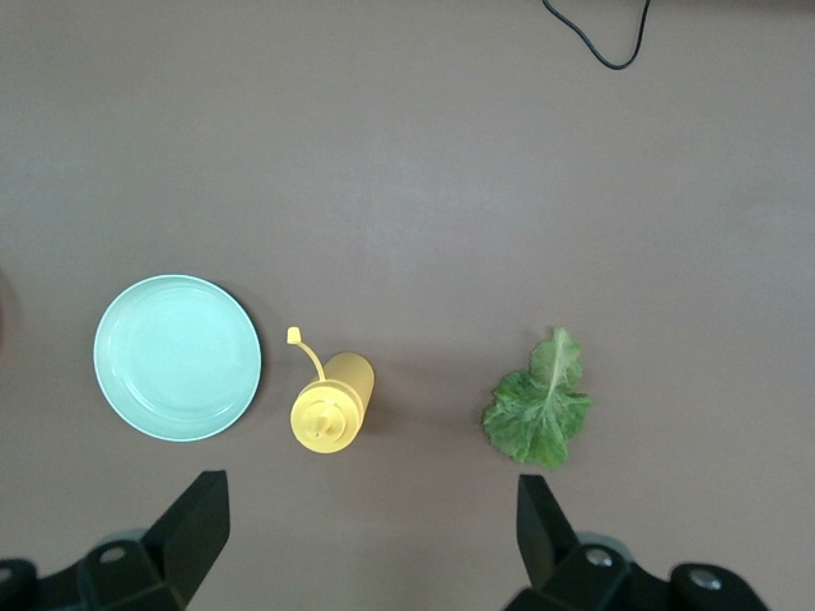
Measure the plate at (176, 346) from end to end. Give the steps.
Physical size ≈ 19.8 cm
Endpoints: (177, 275), (177, 441)
Apparent size = 441 - 275 = 166 px
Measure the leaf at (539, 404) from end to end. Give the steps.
Physical size ≈ 15.7 cm
Endpoints: (513, 457), (572, 339)
Apparent size = √((572 - 513)² + (457 - 339)²) = 132 px
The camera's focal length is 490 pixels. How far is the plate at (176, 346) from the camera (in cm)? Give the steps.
Depth = focal length · physical size / apparent size = 490 · 19.8 / 166 = 58.4 cm
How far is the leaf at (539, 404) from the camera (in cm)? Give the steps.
Depth = focal length · physical size / apparent size = 490 · 15.7 / 132 = 58.3 cm
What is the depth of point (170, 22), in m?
0.566
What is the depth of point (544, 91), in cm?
56.6
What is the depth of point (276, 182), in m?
0.579
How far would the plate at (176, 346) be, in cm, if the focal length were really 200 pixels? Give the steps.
Depth = focal length · physical size / apparent size = 200 · 19.8 / 166 = 23.9 cm
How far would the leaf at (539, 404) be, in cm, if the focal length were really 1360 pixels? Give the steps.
Depth = focal length · physical size / apparent size = 1360 · 15.7 / 132 = 161.8 cm
